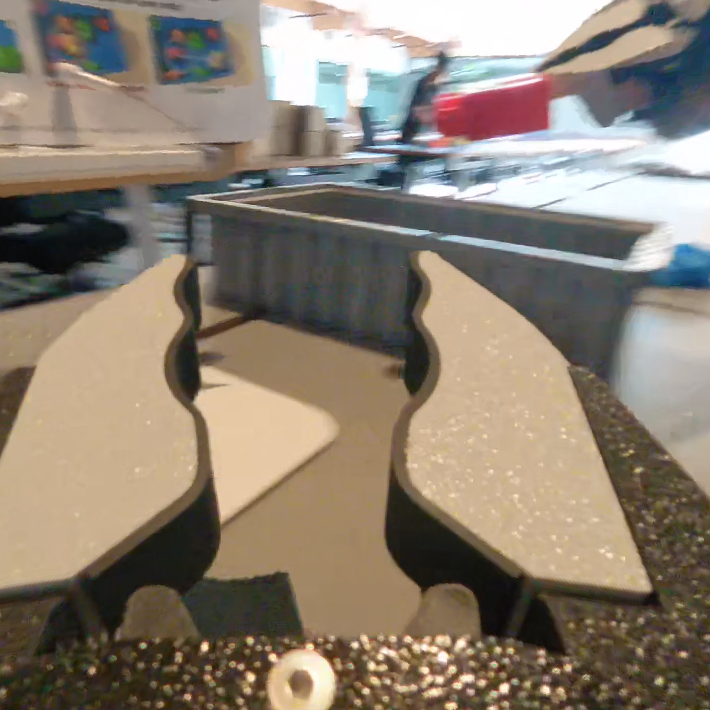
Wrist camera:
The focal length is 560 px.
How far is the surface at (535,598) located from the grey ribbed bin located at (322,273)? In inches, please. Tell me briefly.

That's roughly 17.9 in.

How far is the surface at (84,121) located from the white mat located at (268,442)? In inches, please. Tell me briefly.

That's roughly 7.9 in.

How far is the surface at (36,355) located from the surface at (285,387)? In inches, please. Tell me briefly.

That's roughly 7.7 in.

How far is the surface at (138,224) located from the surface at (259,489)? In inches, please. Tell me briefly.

That's roughly 7.2 in.

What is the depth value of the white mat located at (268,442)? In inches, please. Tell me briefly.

12.9 in, roughly.

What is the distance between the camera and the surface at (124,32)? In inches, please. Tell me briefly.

10.9 in from the camera.

